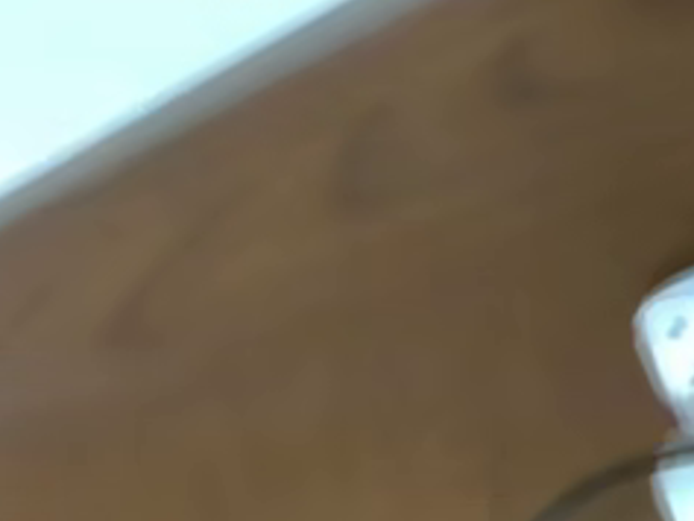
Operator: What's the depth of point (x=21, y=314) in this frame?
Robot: About 53.8cm
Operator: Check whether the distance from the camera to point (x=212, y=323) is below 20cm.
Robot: No
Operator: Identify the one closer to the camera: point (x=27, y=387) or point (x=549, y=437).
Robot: Point (x=549, y=437)
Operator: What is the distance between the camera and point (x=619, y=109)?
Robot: About 40.8cm
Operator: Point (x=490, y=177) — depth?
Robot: About 43.0cm
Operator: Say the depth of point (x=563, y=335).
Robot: About 39.6cm
